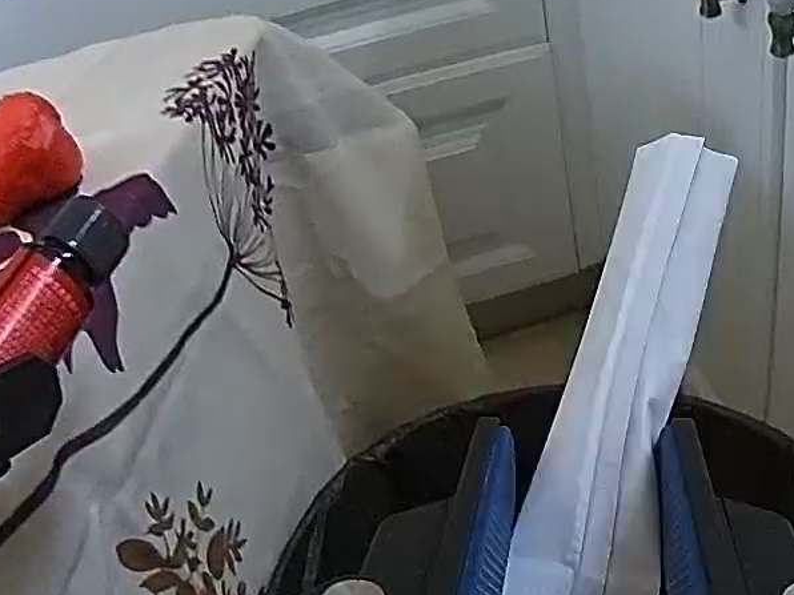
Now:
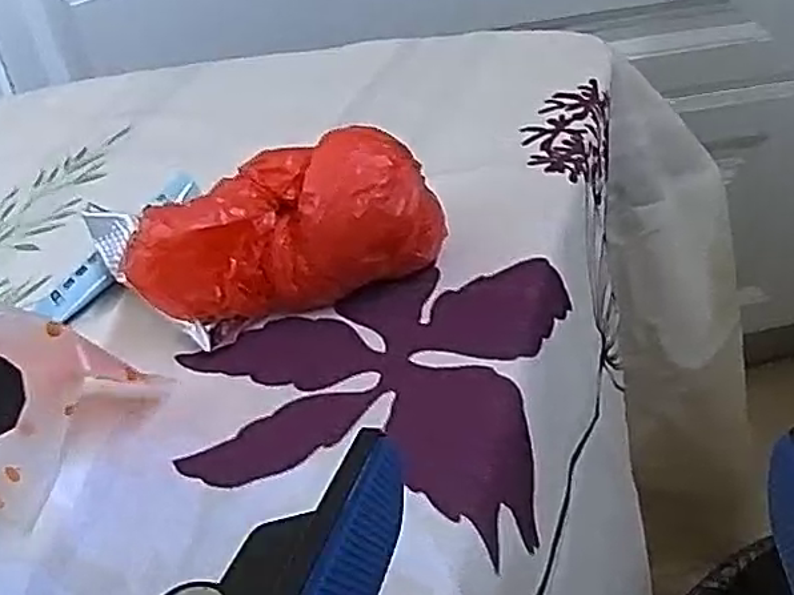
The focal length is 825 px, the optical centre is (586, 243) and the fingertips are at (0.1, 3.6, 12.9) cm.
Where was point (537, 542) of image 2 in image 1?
[122, 366]
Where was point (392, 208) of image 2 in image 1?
[32, 143]
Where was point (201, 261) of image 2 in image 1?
out of view
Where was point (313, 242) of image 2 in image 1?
out of view
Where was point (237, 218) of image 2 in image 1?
out of view
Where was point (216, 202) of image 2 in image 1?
out of view
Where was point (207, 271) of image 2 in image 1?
out of view
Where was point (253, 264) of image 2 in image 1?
out of view
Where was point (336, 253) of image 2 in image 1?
[2, 180]
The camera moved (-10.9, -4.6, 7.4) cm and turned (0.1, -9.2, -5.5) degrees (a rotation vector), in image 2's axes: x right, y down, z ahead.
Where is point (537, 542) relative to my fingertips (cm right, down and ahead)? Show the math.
Same point in image 1: (122, 366)
Lens distortion: too large to triangulate
Estimated depth ~ 19.9 cm
Right of the camera ~ -1.2 cm
Down from the camera ~ 7.6 cm
Offset = (right, down, depth) - fingertips = (-1.2, 7.6, 19.9) - (0.1, 3.6, 12.9) = (-1.3, 4.0, 7.0) cm
Between the fingers? no
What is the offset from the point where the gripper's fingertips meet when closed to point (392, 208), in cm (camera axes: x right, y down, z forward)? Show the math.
Same point in image 1: (32, 143)
Lens distortion: too large to triangulate
Estimated depth ~ 21.8 cm
Right of the camera = (x - centre x) * depth / focal length = (392 - 586) * 21.8 / 825 = -5.1 cm
Down from the camera = (y - centre y) * depth / focal length = (208 - 243) * 21.8 / 825 = -0.9 cm
Offset = (right, down, depth) - fingertips = (-5.1, -0.9, 21.8) - (0.1, 3.6, 12.9) = (-5.2, -4.5, 8.9) cm
Between the fingers? no
